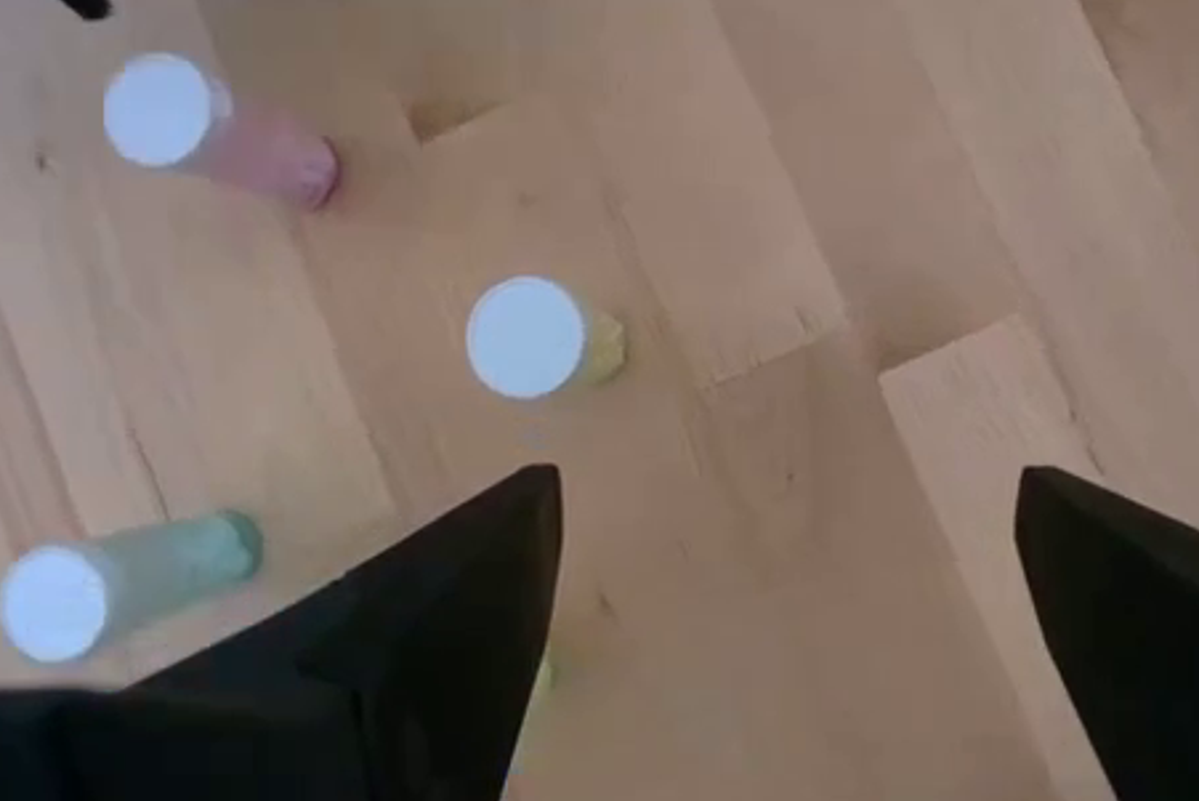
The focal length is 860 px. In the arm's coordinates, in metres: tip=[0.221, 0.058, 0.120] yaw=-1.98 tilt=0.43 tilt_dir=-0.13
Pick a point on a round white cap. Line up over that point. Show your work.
Round white cap: at (527, 318)
Where the gripper would land: (814, 445)
Gap right in the image ≈ -0.061 m
Gap up in the image ≈ 0.029 m
Image right, in the arm's axes = (cos(yaw), sin(yaw)) = (cos(-1.98), sin(-1.98)) = (-0.398, -0.917)
Image up, in the arm's axes = (-sin(yaw), cos(yaw)) = (0.917, -0.398)
Move = gap right × image right + gap up × image up = -0.061 × (-0.398, -0.917) + 0.029 × (0.917, -0.398) = (0.051, 0.044) m
Target = tip + move = (0.221, 0.058) + (0.051, 0.044) = (0.272, 0.102) m
Distance to move = √(0.051² + 0.044²) = 0.067 m
Lined up to begin with (within 0.02 m)? 0.067 ≥ 0.02, so no
